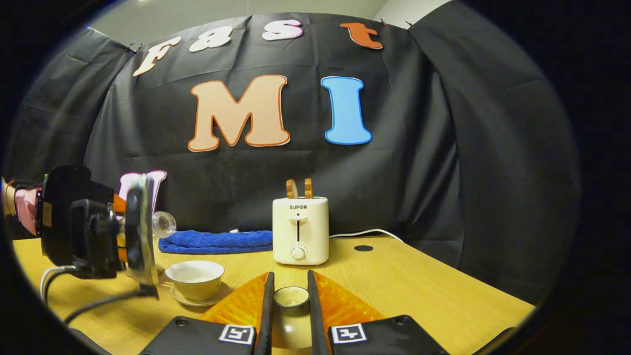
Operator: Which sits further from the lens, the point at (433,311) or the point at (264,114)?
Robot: The point at (264,114)
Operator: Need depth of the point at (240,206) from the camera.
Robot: 692 millimetres
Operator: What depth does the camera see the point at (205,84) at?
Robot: 642 millimetres
